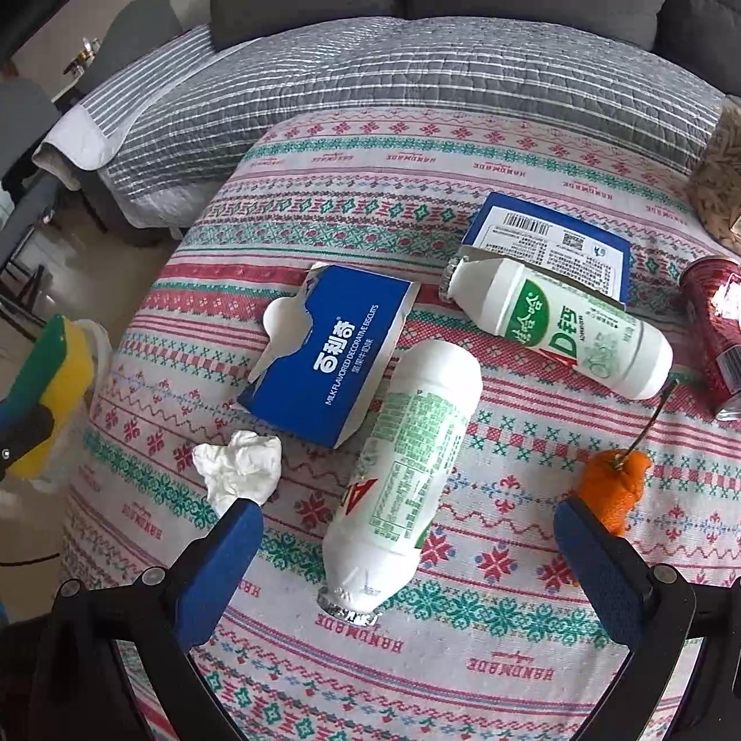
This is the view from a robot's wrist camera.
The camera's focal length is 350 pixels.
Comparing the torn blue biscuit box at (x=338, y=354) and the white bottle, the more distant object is the torn blue biscuit box.
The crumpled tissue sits six inches from the camera.
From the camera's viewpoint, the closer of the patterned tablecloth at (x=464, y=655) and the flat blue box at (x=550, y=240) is the patterned tablecloth.
